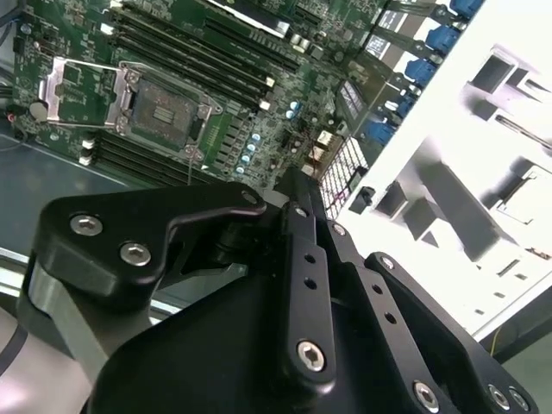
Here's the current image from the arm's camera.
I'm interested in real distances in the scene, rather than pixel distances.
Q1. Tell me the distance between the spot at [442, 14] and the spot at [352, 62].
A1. 3.3 in

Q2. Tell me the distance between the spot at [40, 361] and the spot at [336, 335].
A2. 18.1 in

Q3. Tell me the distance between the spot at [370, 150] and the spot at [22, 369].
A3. 17.5 in

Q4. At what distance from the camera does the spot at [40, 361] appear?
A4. 15.7 in

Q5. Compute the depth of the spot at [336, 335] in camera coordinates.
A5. 3.1 in

